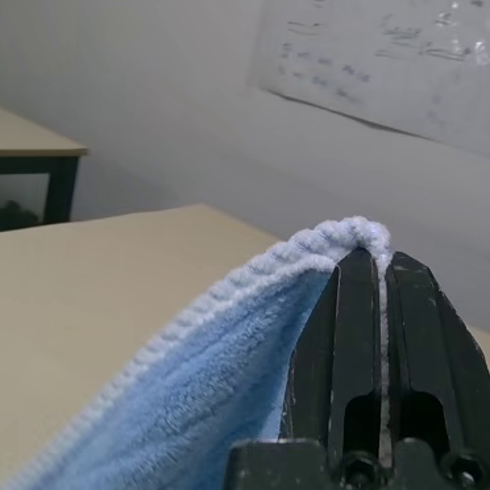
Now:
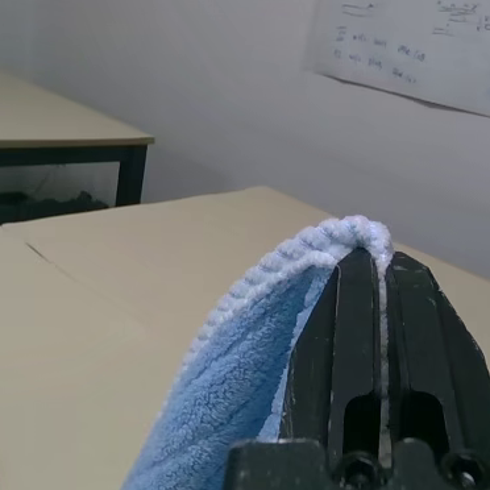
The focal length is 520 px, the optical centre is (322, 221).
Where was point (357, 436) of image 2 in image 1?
on the gripper
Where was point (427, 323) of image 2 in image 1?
on the gripper
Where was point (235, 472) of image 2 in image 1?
on the gripper
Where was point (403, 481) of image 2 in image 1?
on the gripper
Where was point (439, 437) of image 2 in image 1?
on the gripper
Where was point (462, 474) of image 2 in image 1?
on the gripper
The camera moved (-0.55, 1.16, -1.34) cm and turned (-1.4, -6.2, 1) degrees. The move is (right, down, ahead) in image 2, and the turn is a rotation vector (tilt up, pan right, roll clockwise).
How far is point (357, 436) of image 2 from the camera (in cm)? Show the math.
In image 1: it moves with the camera, so can't triangulate
Estimated depth ≈ 7.9 cm
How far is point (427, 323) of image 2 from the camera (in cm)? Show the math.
In image 1: it moves with the camera, so can't triangulate
Estimated depth ≈ 9.3 cm
